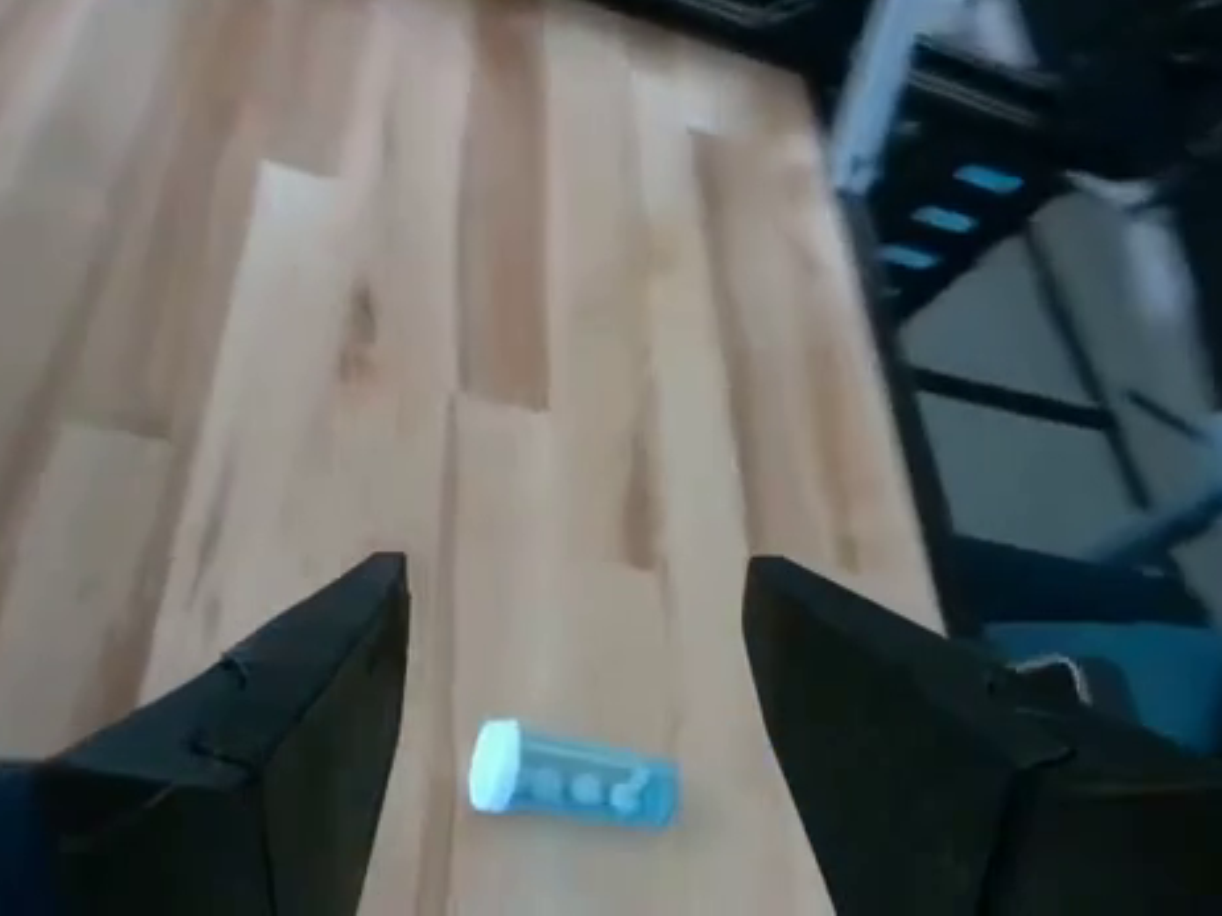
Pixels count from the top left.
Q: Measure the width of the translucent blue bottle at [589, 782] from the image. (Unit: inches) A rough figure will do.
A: ~1 inch.
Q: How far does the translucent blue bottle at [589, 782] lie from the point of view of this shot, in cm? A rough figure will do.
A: ~27 centimeters.
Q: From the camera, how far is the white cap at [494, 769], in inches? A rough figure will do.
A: ~11 inches.
